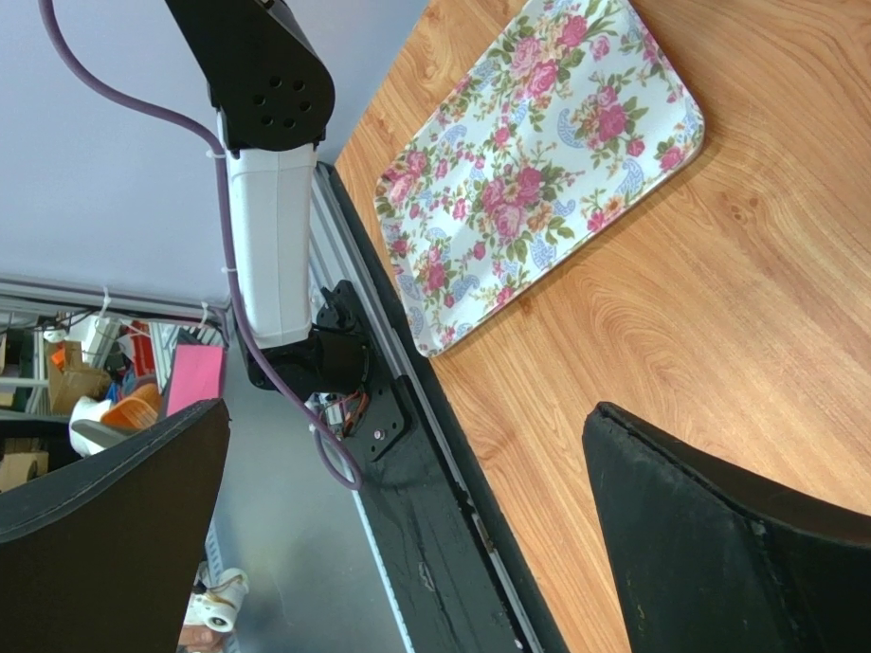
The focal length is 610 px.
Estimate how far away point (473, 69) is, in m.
0.54
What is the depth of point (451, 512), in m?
0.53
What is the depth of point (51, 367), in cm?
390.9
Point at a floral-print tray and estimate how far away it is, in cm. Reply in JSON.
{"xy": [566, 124], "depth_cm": 47.1}
